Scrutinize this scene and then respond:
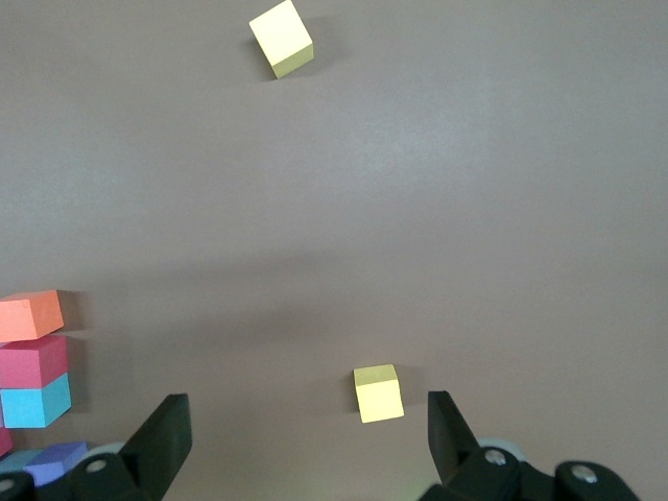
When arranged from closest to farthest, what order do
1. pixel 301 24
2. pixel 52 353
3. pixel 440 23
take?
pixel 301 24
pixel 440 23
pixel 52 353

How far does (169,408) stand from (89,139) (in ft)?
1.928

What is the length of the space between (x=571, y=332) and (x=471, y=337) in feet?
0.519

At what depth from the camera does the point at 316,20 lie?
564 millimetres

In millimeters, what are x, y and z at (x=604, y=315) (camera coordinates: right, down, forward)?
(419, 99, 625)

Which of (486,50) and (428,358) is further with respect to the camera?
(428,358)

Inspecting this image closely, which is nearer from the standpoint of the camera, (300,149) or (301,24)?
(301,24)

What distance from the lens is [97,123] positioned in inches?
23.06

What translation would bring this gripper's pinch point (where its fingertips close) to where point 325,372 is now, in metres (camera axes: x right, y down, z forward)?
(-0.007, 0.131, 0.477)

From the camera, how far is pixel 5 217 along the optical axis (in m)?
0.606

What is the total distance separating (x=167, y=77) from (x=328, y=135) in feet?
0.802

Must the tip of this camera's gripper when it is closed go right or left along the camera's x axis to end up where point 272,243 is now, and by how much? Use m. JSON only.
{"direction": "left", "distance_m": 0.085}

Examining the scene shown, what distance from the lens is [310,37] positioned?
1.863 feet

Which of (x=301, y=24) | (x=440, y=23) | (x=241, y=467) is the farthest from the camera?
(x=241, y=467)

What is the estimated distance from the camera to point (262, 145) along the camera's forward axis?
0.590 metres

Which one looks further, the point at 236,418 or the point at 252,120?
the point at 236,418

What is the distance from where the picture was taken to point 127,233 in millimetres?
609

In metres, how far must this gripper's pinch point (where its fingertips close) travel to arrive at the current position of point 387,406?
0.463

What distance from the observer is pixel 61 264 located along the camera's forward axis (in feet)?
2.022

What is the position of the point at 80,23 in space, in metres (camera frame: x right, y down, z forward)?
(-0.361, -0.323, 0.566)

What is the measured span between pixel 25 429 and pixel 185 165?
51.1cm

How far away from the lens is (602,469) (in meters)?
0.095

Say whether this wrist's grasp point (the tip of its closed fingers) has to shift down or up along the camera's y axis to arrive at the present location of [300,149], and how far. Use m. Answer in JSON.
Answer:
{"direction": "up", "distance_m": 0.209}

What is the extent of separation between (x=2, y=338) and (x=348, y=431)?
52.8 centimetres

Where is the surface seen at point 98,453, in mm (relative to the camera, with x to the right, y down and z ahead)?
(-67, 57, 112)

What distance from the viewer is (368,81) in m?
0.576

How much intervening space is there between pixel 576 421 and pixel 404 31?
2.172 ft
